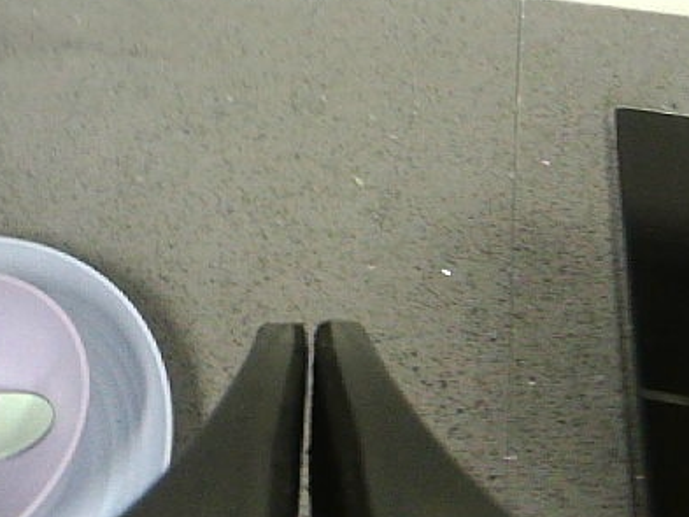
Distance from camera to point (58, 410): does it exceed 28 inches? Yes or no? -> no
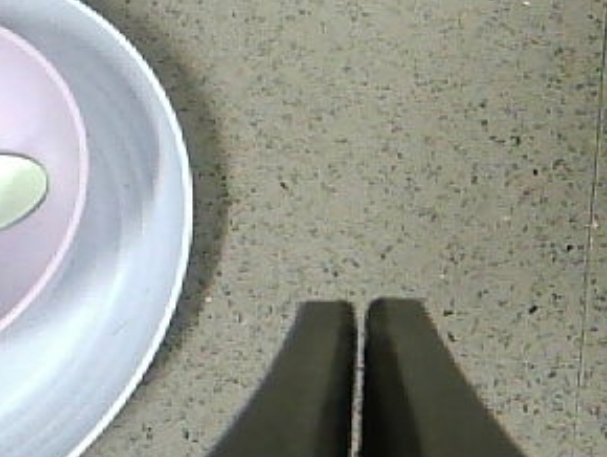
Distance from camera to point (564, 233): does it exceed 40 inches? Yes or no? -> no
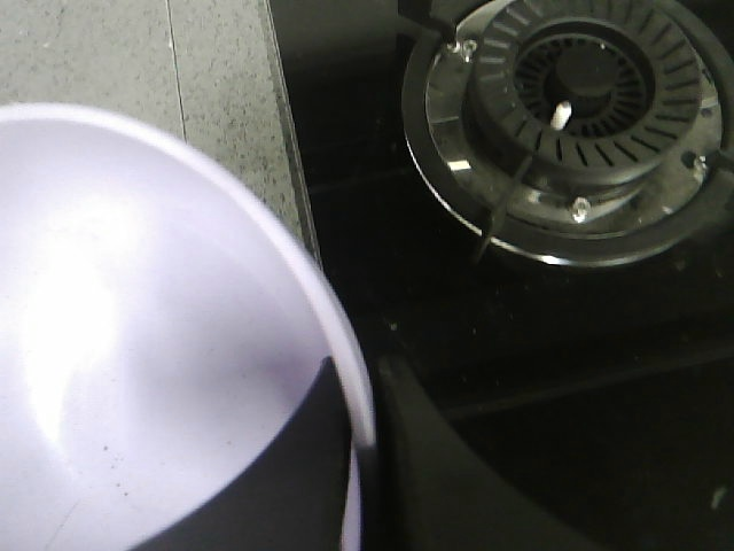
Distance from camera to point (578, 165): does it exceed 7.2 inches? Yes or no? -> yes
